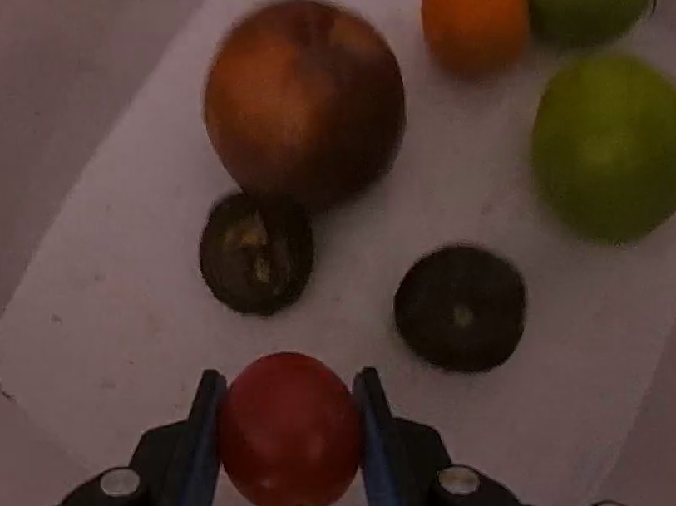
Q1. Measure the width of the brown fruit at (305, 94) from the image. A rough figure will do. Don't use digits.
A1. Fifty-six millimetres.

